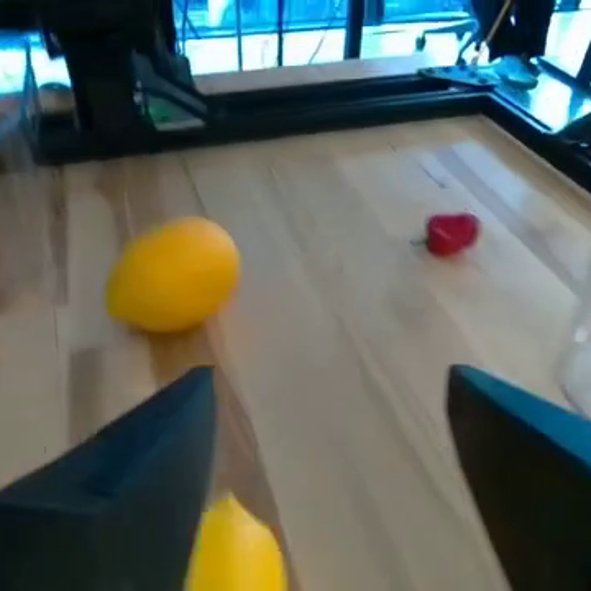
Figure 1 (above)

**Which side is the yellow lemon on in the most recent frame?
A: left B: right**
A

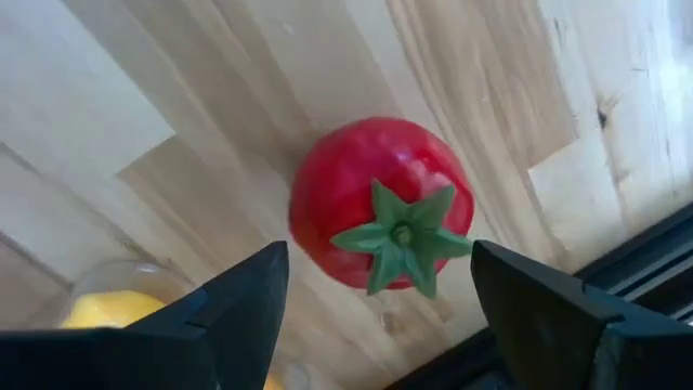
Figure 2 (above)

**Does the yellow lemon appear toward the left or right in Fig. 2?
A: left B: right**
A

